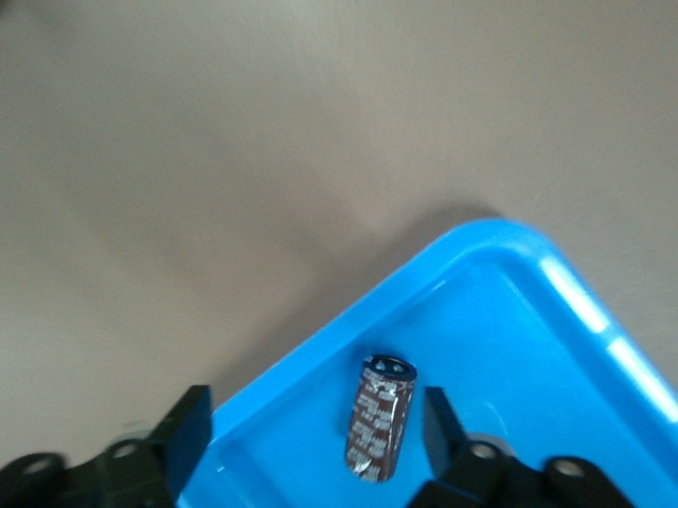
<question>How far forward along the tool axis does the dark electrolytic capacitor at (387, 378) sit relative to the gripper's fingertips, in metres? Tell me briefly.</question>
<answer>Roughly 0.038 metres.</answer>
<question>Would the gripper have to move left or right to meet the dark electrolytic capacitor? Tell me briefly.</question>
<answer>Hmm, right.</answer>
